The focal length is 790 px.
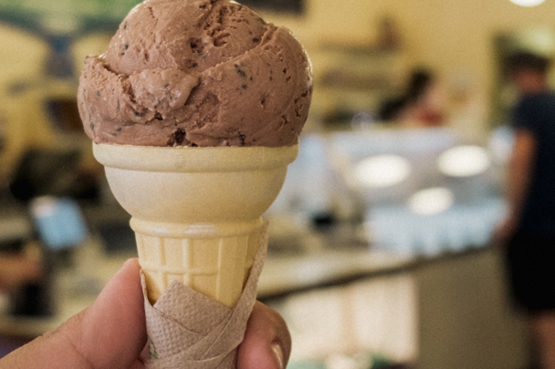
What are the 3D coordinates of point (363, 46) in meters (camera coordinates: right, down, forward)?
(0.99, -1.60, 9.33)

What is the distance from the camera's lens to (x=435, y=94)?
7.18 m

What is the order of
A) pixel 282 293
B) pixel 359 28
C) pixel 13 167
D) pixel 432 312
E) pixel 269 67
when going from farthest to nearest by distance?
pixel 359 28, pixel 13 167, pixel 432 312, pixel 282 293, pixel 269 67

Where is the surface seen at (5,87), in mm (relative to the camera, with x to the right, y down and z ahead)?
(-2162, -778, 6150)

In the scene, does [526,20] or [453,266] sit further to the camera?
[526,20]

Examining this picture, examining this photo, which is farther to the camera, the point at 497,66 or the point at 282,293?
the point at 497,66

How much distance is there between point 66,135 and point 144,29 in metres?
5.50

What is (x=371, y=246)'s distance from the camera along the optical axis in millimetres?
4234

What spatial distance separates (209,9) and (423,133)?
4463 mm

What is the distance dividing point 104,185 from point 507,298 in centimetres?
259

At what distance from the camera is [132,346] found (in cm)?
80

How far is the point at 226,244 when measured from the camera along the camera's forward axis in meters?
0.80

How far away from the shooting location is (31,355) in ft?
2.52

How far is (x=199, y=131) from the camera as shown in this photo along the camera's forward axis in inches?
29.2

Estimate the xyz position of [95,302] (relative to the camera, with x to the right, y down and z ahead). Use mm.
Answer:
(-182, 119, 782)

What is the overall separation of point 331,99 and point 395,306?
5365 mm

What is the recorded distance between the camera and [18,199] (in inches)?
209

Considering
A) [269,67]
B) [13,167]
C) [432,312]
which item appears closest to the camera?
[269,67]

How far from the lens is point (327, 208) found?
4273mm

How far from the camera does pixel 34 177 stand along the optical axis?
519 cm

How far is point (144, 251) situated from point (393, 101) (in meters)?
8.03

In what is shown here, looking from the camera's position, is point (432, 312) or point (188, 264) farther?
point (432, 312)

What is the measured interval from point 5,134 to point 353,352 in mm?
3861
